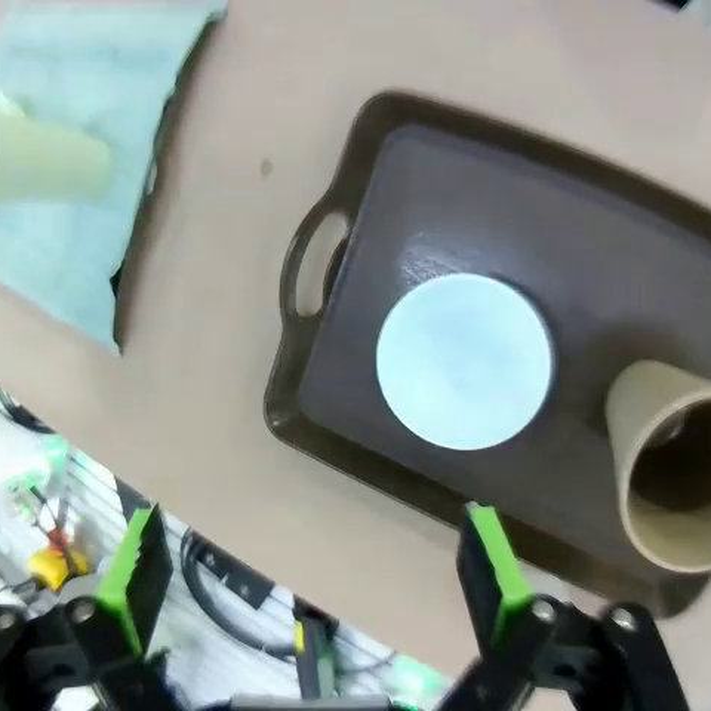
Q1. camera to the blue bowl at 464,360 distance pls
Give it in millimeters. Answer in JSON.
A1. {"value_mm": 332}

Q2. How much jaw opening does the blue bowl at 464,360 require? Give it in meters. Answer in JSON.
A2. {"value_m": 0.115}

